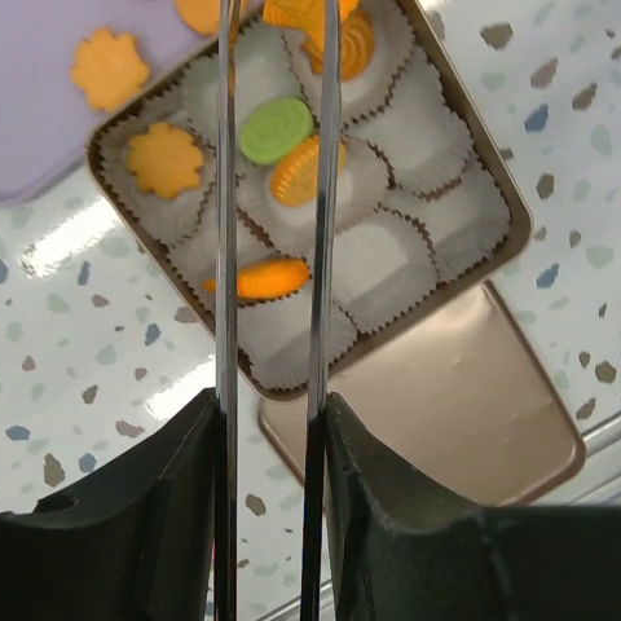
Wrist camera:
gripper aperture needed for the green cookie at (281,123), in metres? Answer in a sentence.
The physical width of the green cookie at (281,123) comes out to 0.044 m.

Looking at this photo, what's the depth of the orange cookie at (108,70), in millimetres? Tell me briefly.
The orange cookie at (108,70) sits 279 mm from the camera.

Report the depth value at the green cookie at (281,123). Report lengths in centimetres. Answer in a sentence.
Relative to the camera, the green cookie at (281,123) sits at a depth of 28.1 cm.

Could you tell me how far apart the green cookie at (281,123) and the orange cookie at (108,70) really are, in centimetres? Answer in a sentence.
The 3D distance between the green cookie at (281,123) and the orange cookie at (108,70) comes to 10.1 cm.

